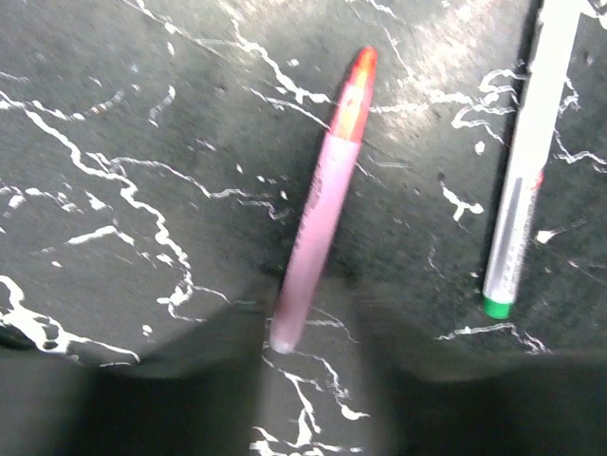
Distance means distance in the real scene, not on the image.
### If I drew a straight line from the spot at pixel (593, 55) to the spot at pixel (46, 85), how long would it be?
0.165m

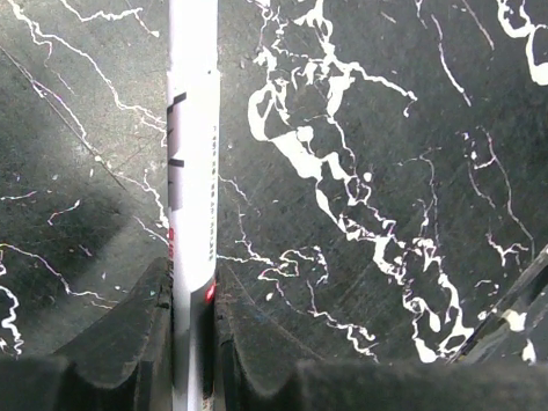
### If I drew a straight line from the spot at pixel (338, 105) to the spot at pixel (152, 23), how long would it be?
0.090m

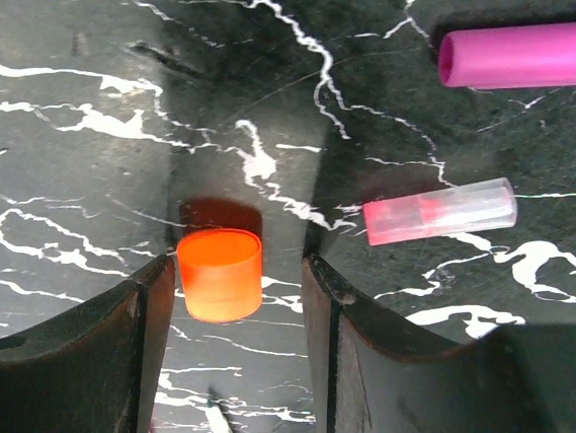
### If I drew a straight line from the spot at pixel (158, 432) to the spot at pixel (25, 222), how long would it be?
0.225m

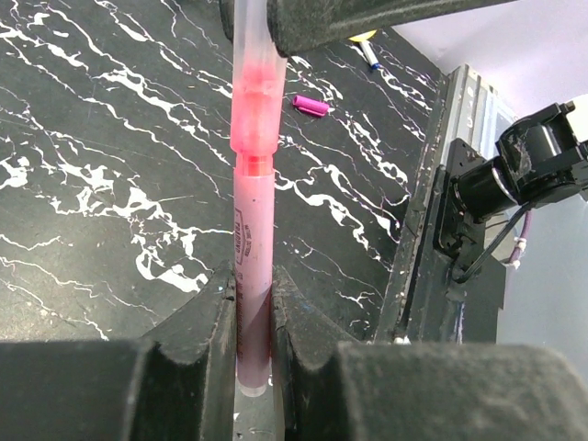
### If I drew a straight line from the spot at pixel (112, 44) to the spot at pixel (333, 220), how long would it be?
0.261m

